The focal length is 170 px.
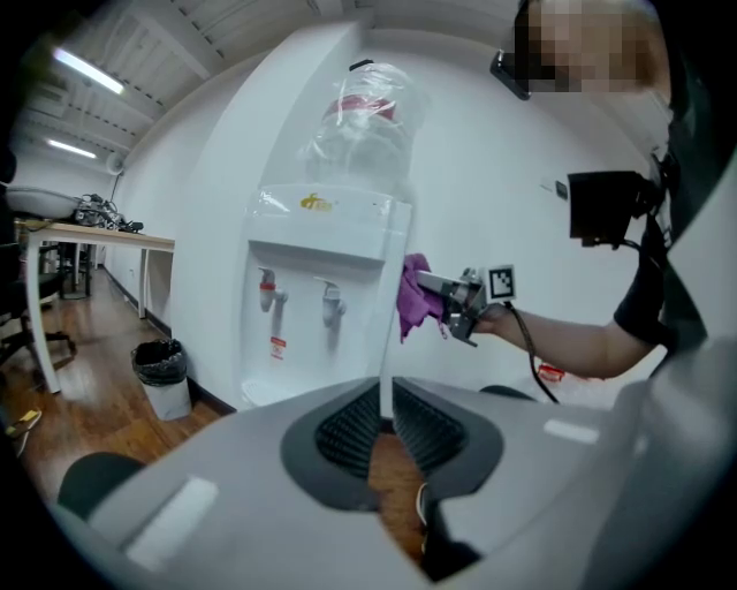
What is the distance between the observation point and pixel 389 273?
24.6 centimetres

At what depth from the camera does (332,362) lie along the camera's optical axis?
0.283m

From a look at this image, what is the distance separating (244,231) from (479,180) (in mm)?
843

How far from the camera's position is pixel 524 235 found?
0.588 metres

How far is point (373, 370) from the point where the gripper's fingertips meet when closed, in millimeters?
160

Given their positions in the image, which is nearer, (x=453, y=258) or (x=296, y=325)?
(x=296, y=325)

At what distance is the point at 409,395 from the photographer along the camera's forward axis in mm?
88

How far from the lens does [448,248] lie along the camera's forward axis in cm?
61.6

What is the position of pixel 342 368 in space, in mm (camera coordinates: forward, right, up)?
(282, -59, -134)

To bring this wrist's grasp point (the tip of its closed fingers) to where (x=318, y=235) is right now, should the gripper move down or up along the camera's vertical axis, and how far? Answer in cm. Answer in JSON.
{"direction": "up", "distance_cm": 13.6}

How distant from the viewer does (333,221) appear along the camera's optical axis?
240 millimetres

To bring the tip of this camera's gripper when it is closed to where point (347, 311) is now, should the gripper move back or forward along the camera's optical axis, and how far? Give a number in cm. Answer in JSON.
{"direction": "forward", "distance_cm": 16.9}

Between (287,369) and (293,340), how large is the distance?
0.203 feet

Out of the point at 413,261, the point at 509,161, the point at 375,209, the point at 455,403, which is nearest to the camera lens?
the point at 455,403

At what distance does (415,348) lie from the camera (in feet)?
2.017

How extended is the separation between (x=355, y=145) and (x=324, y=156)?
64 millimetres

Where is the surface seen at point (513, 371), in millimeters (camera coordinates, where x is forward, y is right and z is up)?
(582, 578, -343)

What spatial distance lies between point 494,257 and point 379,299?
1.966ft

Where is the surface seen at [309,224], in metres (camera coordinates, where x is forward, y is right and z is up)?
(0.242, -0.102, 0.101)

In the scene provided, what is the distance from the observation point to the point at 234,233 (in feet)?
1.503

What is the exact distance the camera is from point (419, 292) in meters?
0.310

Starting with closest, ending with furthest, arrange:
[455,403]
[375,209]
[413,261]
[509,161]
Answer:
1. [455,403]
2. [375,209]
3. [413,261]
4. [509,161]

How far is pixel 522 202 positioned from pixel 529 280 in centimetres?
35.3

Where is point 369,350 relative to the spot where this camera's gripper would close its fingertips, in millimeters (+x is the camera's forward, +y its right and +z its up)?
(144, -20, -38)

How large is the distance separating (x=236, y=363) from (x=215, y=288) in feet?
1.277

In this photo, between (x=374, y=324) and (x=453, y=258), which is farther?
(x=453, y=258)

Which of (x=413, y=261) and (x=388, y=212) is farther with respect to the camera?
(x=413, y=261)
